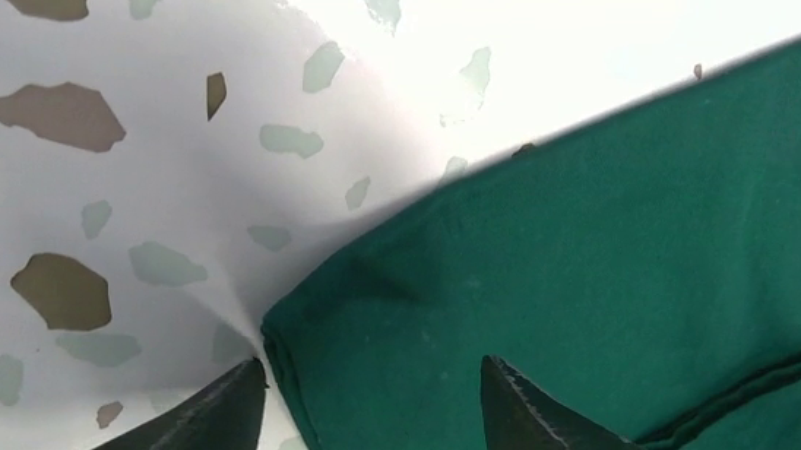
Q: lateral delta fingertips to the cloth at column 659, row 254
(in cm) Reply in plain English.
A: Roughly 9.6 centimeters to the right for the cloth at column 659, row 254.
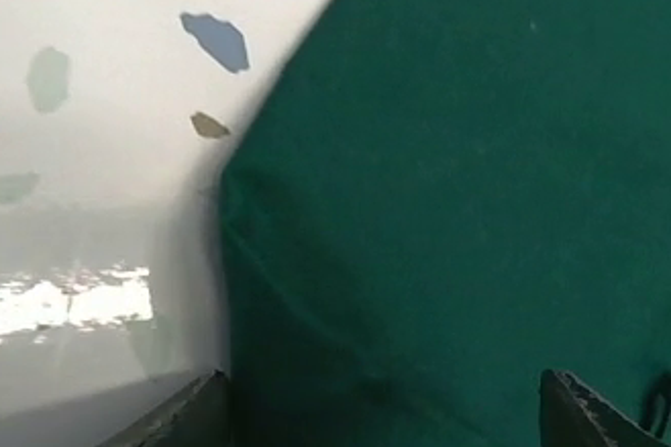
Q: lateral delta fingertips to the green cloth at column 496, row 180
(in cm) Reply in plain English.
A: Roughly 2.6 centimeters to the right for the green cloth at column 496, row 180.
